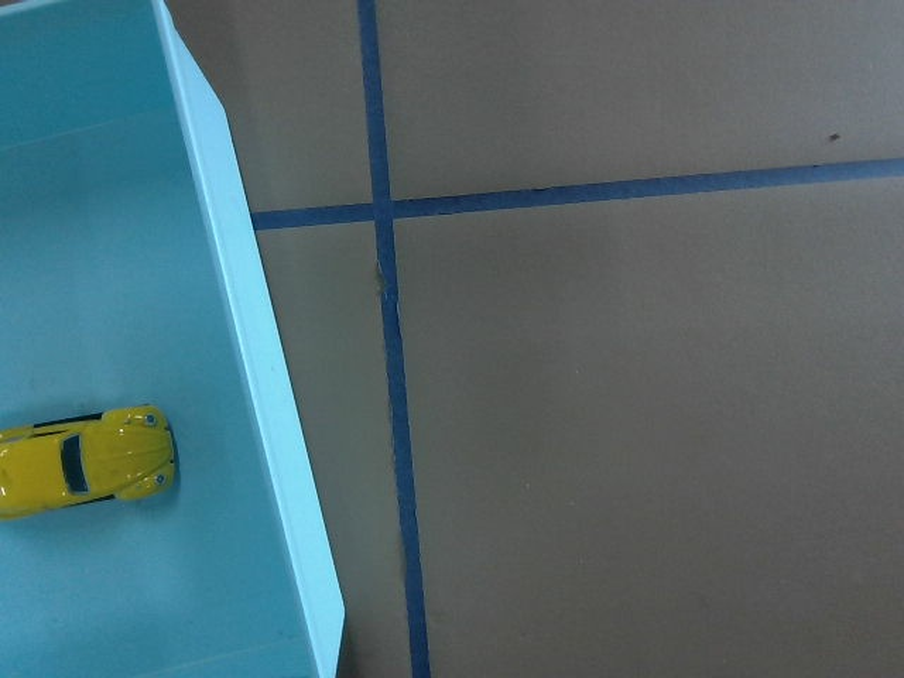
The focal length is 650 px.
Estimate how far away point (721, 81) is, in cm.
37.7
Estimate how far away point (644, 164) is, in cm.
37.5
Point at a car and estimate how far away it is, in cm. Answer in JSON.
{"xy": [117, 452], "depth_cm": 33.7}
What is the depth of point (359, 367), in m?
0.37
